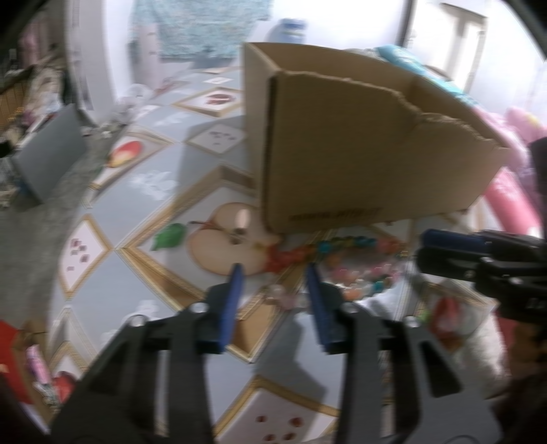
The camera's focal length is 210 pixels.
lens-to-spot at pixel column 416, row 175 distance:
13.1cm.
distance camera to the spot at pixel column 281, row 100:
8.1cm.
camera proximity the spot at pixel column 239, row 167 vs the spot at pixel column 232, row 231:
The spot at pixel column 232, row 231.
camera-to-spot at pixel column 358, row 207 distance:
15.1cm.
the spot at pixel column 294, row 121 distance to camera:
8.9cm.
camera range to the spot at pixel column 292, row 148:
10.1cm.
